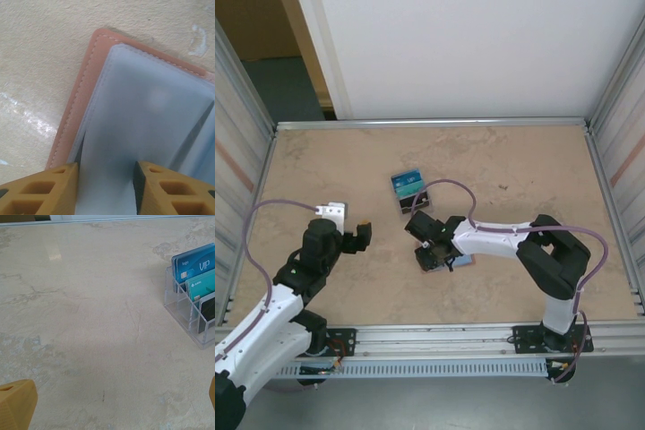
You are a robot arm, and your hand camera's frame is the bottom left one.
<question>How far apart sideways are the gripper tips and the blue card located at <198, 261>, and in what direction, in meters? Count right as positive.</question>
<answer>0.119</answer>
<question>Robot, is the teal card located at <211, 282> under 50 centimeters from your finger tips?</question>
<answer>Yep</answer>
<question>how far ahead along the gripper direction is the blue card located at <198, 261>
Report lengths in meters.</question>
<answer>0.215</answer>
